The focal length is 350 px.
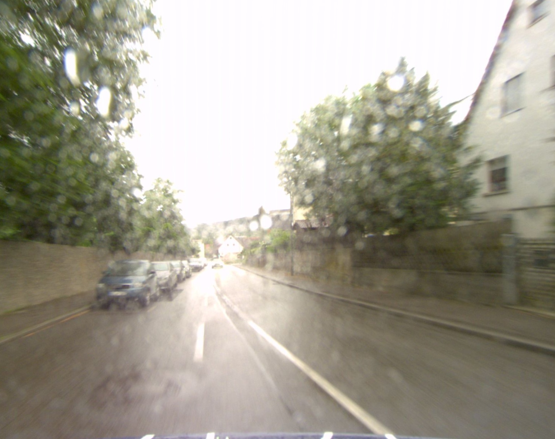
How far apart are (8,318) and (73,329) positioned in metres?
2.78

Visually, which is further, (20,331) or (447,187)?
(447,187)

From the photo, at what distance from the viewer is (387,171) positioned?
1383cm

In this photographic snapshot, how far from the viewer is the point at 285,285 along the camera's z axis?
19665 mm

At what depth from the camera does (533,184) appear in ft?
46.1

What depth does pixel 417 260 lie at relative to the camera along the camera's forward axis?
12272mm

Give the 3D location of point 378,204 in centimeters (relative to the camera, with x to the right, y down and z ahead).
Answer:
(321, -43, 1264)

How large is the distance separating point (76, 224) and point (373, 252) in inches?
495

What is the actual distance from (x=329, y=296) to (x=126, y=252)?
15.3 m

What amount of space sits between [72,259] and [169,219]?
28.0m

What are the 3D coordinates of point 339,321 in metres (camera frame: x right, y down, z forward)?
(1.49, 2.60, 9.07)

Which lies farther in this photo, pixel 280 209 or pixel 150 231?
pixel 280 209

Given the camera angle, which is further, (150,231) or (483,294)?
(150,231)

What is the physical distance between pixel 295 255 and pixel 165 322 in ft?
60.8

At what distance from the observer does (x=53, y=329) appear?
23.8ft

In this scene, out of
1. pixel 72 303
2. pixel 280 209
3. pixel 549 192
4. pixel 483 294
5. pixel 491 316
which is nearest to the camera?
pixel 491 316

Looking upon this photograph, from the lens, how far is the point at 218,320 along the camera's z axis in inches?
349

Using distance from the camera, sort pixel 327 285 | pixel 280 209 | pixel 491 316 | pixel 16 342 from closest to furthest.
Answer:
pixel 16 342 < pixel 491 316 < pixel 327 285 < pixel 280 209

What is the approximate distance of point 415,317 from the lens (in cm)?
916

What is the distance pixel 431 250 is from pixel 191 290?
1034cm

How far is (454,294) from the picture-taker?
10.5 meters

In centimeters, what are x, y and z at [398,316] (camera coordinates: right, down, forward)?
(294, 247, 927)

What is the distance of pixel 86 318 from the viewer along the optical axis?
882 centimetres
